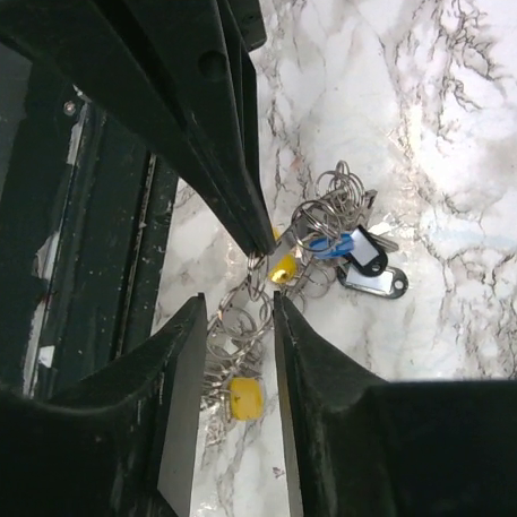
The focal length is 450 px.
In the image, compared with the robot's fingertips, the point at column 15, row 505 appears lower.
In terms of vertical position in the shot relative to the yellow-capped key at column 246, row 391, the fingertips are further up.
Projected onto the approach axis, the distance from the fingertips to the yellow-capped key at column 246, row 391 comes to 0.040 m.
